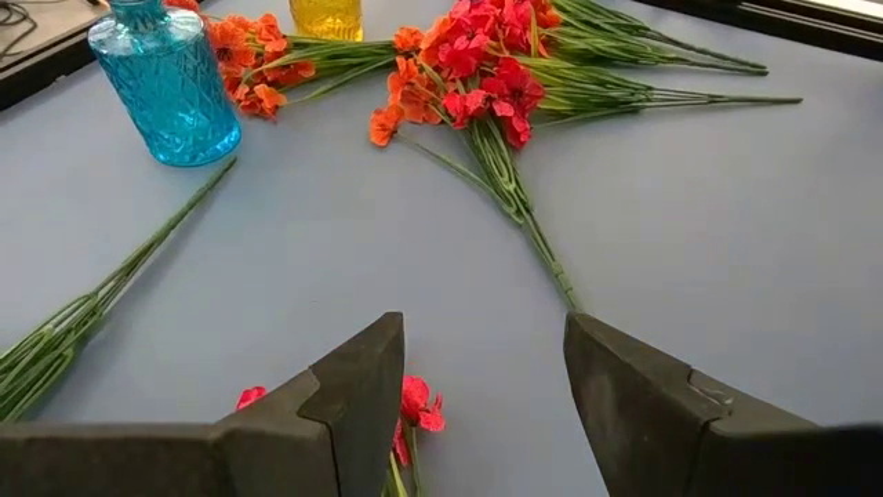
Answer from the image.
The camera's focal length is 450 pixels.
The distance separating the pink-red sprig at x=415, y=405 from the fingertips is 0.108 m.
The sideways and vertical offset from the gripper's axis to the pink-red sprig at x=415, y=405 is 0.024 m left and 0.079 m down.
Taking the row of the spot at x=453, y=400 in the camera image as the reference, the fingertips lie above it.
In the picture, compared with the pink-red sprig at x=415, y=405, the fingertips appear higher.
